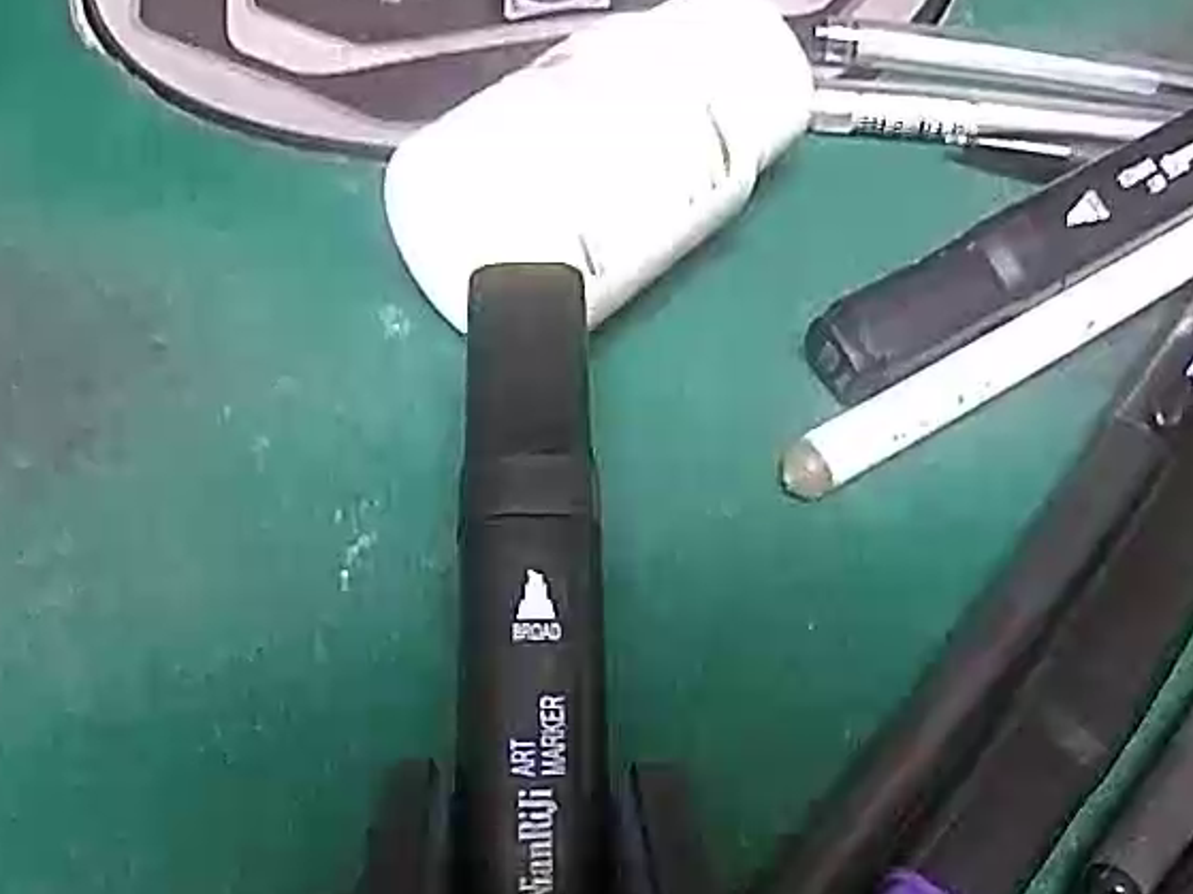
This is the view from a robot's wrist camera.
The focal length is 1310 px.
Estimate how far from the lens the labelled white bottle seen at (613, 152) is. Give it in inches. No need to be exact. 7 inches.
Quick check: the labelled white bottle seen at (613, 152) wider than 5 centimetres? No.
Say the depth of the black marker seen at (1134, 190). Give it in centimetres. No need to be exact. 18 centimetres.
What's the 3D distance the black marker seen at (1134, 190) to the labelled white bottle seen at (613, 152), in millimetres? 81 millimetres.
